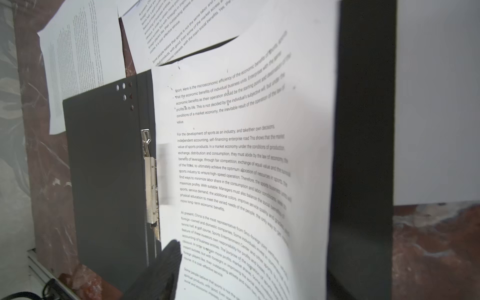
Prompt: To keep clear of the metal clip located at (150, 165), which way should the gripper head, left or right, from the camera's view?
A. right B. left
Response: A

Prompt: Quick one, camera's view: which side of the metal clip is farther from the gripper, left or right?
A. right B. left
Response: B

